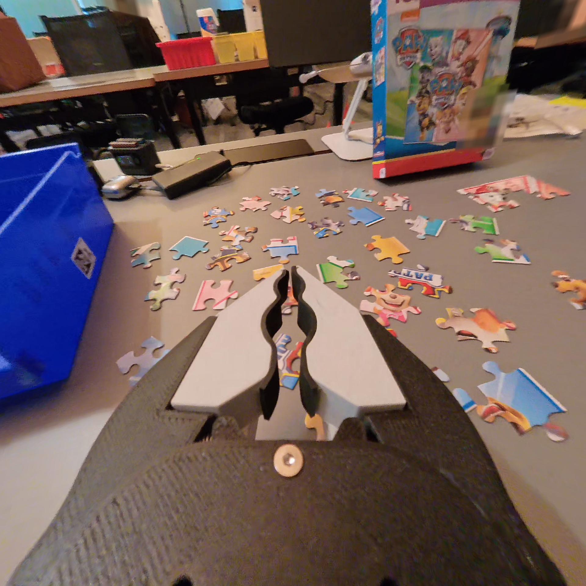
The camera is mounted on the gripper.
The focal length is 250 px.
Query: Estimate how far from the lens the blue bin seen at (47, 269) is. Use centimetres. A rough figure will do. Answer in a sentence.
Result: The blue bin seen at (47, 269) lies at roughly 20 centimetres from the camera.
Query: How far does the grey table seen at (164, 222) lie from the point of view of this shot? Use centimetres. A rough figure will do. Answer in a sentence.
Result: Along the camera's viewing axis, the grey table seen at (164, 222) is 36 centimetres out.
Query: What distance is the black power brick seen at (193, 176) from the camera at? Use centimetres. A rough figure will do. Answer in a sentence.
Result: The black power brick seen at (193, 176) is at a depth of 41 centimetres.
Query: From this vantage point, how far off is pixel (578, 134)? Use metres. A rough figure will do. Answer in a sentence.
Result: From the lens, pixel (578, 134) is about 0.46 metres away.
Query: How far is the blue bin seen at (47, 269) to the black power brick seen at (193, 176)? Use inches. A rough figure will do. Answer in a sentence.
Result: A straight line from the blue bin seen at (47, 269) to the black power brick seen at (193, 176) would be 11 inches long.
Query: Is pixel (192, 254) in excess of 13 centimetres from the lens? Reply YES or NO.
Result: YES
